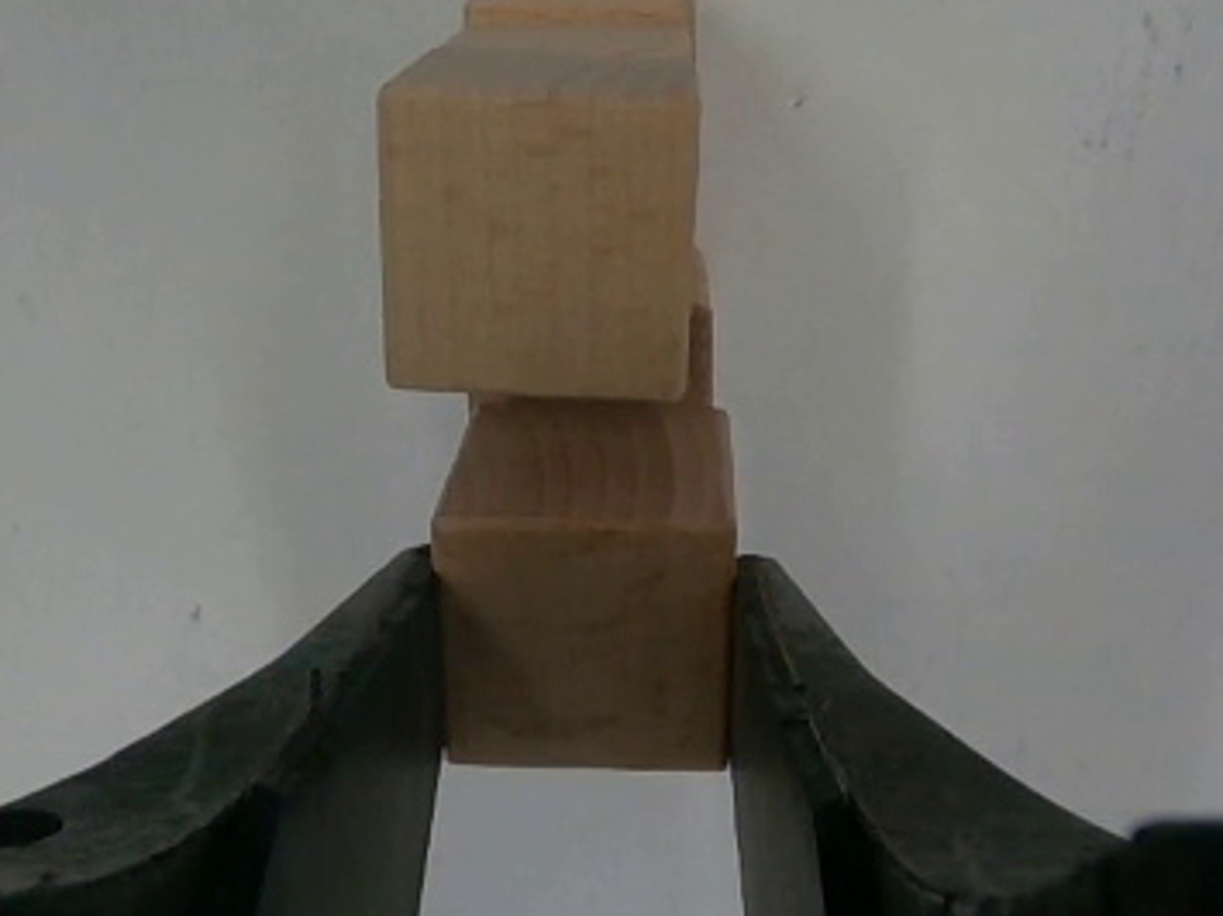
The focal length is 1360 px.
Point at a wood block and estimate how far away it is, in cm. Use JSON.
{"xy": [583, 525], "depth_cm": 13.3}
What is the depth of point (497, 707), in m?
0.141
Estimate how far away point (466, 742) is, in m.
0.142
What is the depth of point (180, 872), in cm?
6.5
